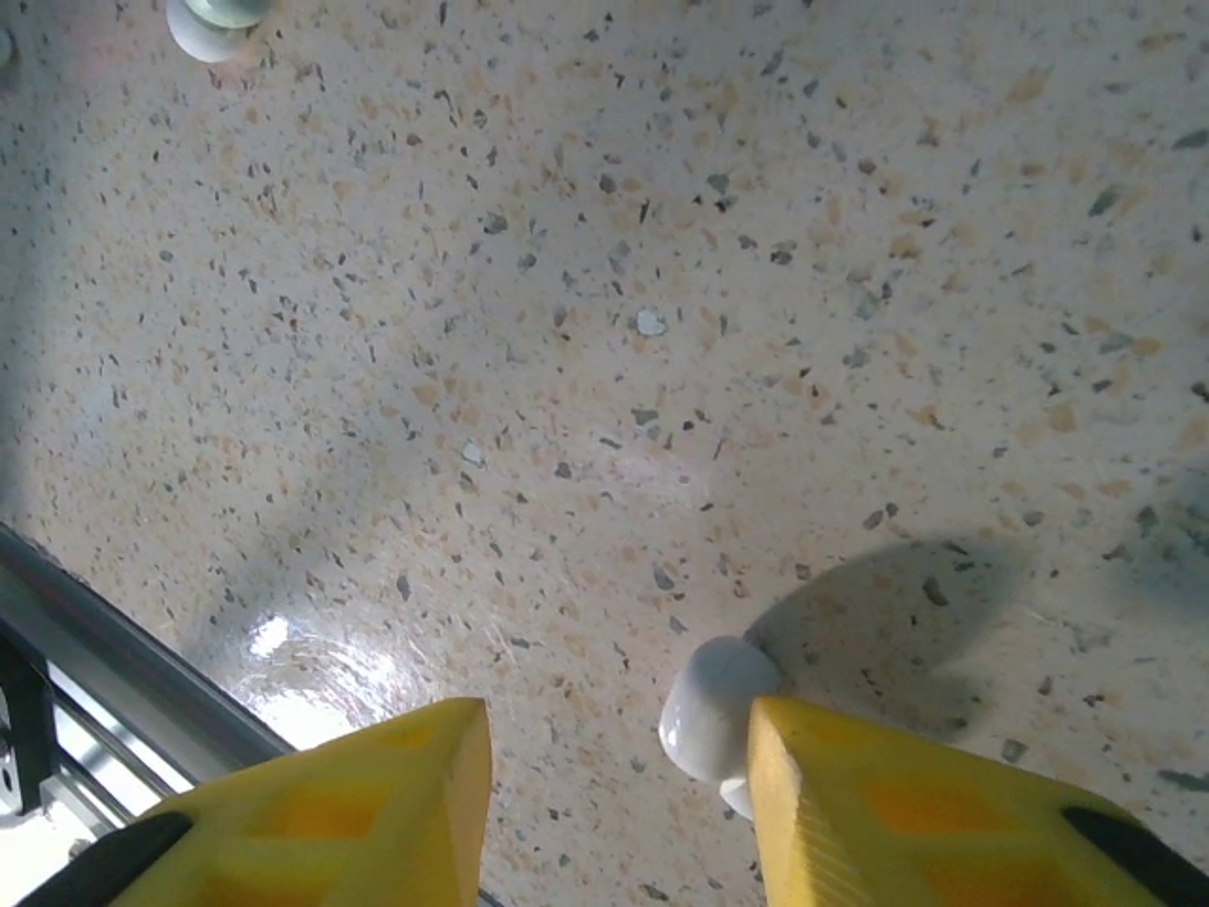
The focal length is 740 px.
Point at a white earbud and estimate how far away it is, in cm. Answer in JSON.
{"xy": [715, 715], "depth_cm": 10.3}
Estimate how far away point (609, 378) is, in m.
0.110
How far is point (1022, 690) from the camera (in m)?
0.091
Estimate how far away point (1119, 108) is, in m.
0.073
